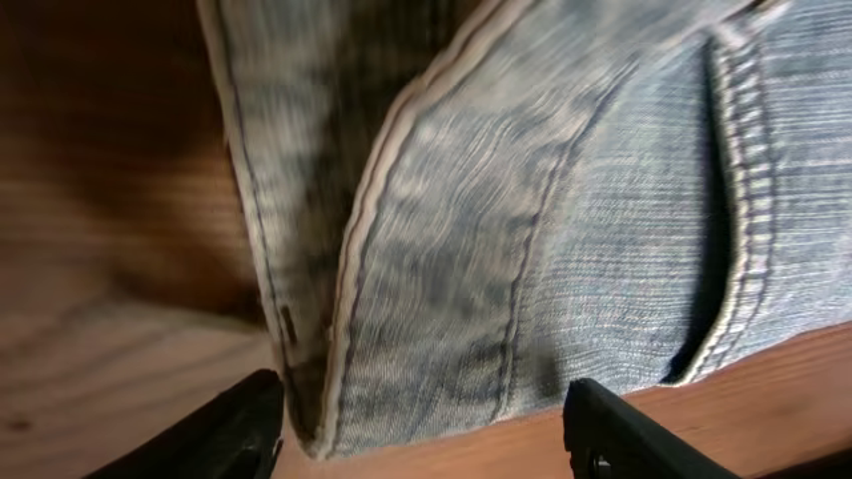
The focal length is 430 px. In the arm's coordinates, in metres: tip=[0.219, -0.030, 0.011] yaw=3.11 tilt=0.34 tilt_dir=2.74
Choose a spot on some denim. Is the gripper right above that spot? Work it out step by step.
Denim: at (648, 137)
Spot straight below the gripper: (419, 381)
Offset right in the picture ~ 0.060 m
Offset up in the picture ~ 0.047 m
Picture right, in the arm's axes = (cos(yaw), sin(yaw)) = (cos(3.11), sin(3.11)) = (-1.000, 0.032)
Picture up, in the arm's axes = (-sin(yaw), cos(yaw)) = (-0.032, -1.000)
Move = offset right * picture right + offset up * picture up = 0.060 * (-1.000, 0.032) + 0.047 * (-0.032, -1.000) = (-0.062, -0.045) m
Goal = tip + move = (0.219, -0.030) + (-0.062, -0.045) = (0.157, -0.075) m
Distance to move = sqrt((-0.062)**2 + (-0.045)**2) = 0.077 m
Lined up (within 0.02 m)? 0.077 >= 0.02, so no
